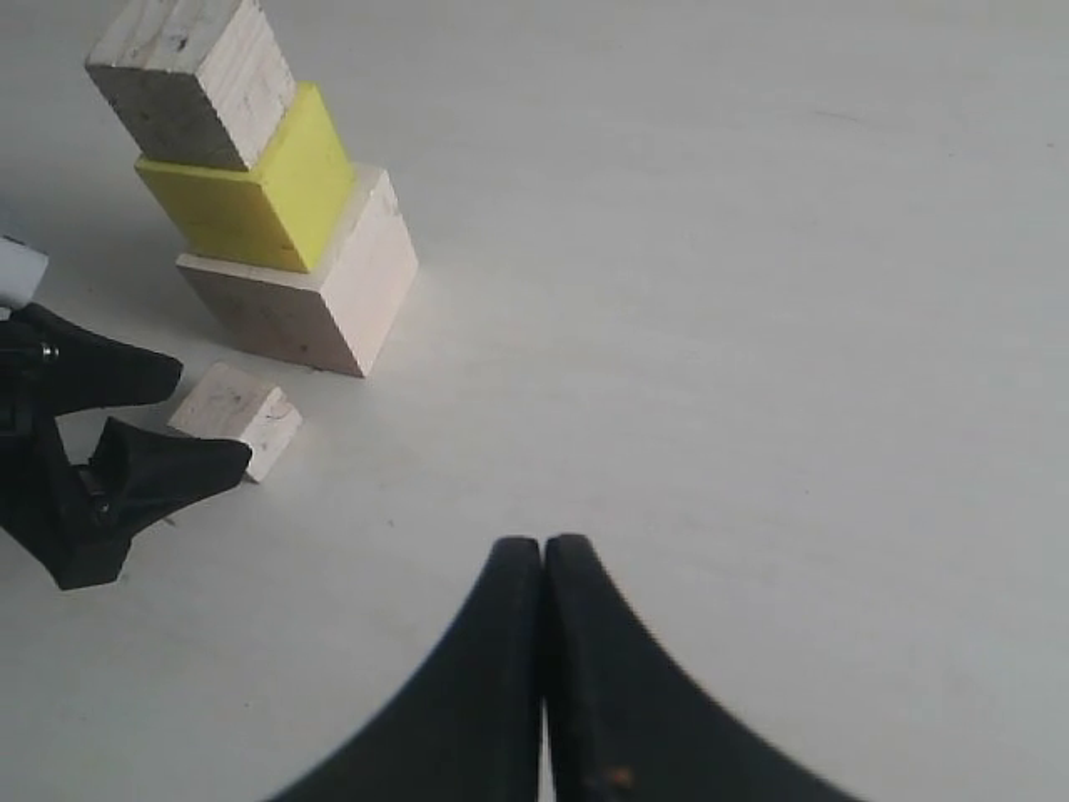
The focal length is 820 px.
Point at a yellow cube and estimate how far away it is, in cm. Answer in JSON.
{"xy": [269, 216], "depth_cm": 35.2}
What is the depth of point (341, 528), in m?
0.40
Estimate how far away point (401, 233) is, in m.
0.45
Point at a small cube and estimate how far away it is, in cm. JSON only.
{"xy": [231, 405], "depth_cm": 40.1}
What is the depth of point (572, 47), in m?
0.57
